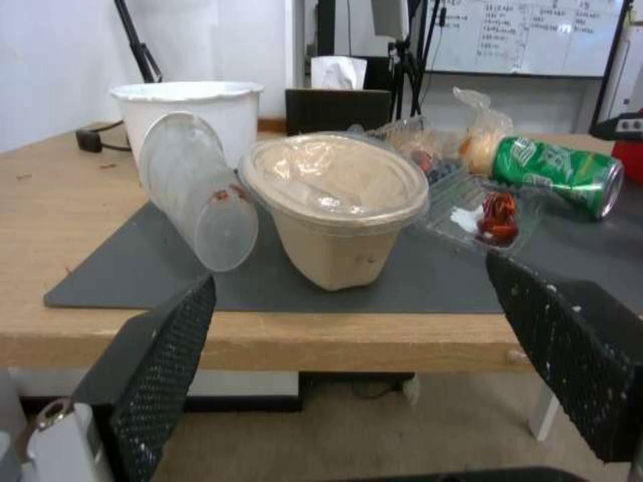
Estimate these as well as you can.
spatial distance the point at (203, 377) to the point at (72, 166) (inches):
29.6
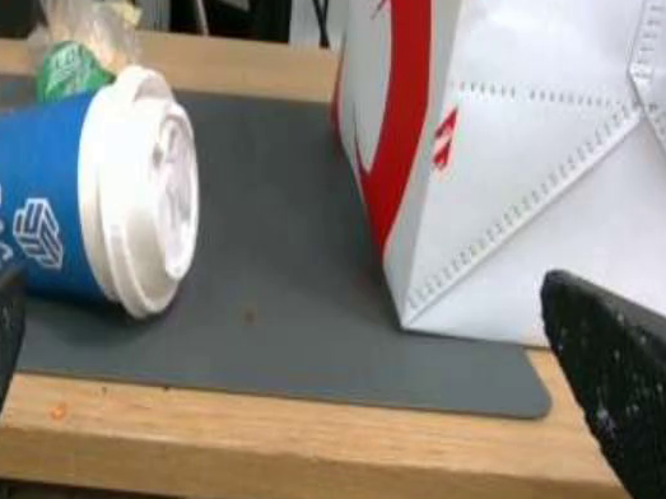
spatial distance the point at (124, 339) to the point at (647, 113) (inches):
9.9
